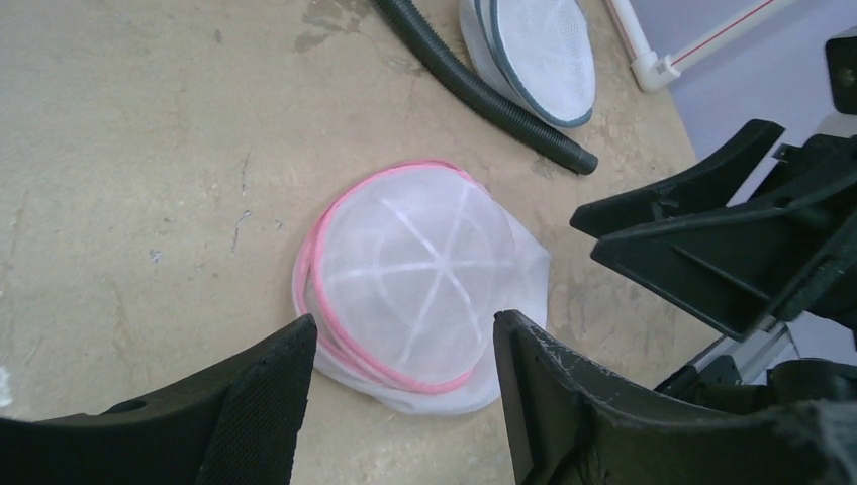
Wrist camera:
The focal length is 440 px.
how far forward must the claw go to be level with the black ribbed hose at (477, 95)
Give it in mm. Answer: 279 mm
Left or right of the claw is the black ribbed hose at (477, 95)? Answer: Right
